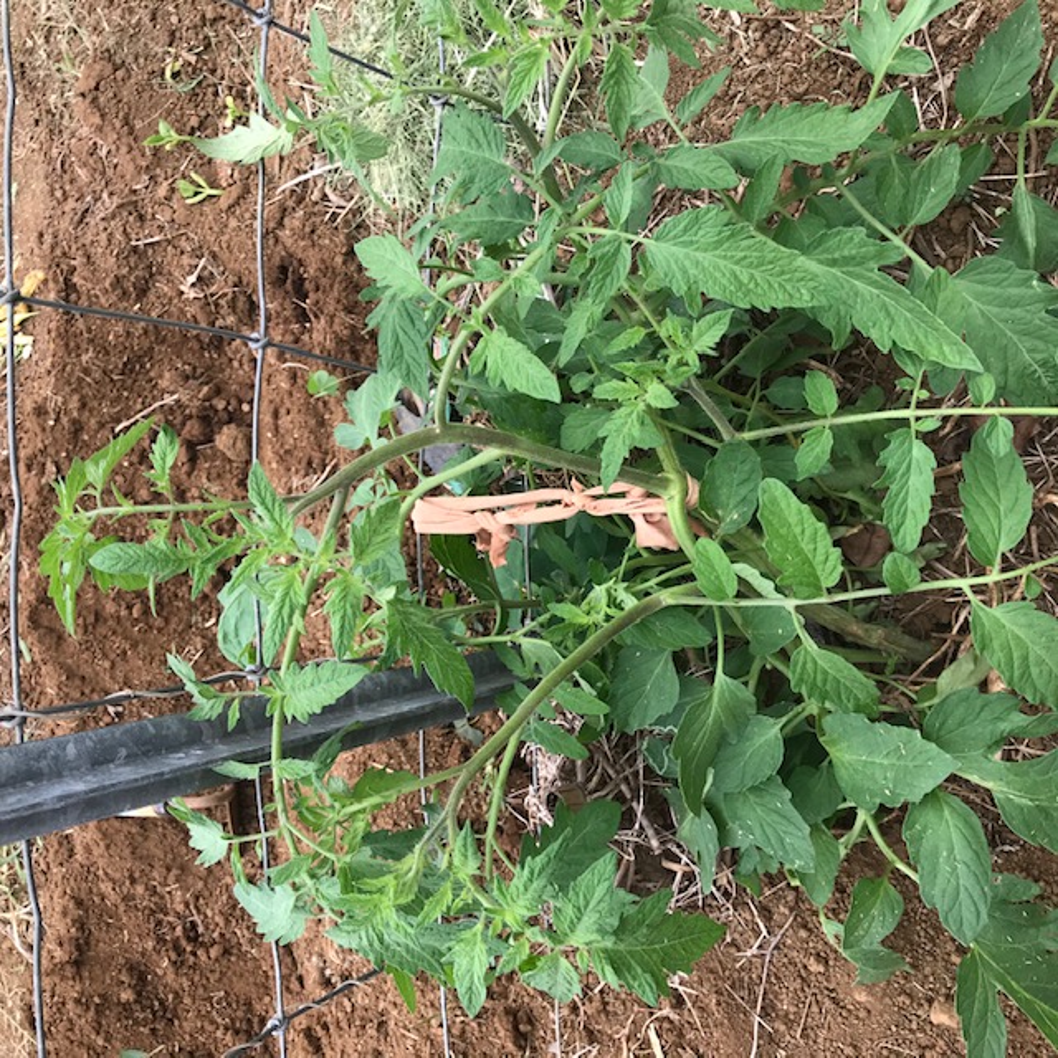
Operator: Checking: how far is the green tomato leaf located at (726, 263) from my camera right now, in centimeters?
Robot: 85.6 centimeters
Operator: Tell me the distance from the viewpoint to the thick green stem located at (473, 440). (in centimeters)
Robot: 91.2 centimeters
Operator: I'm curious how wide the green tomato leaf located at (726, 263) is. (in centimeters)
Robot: 4.4 centimeters
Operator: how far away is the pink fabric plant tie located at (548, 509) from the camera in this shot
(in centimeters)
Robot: 99.2 centimeters
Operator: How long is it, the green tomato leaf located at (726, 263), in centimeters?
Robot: 9.7 centimeters
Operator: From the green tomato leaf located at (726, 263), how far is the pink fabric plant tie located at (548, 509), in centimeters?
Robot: 21.2 centimeters
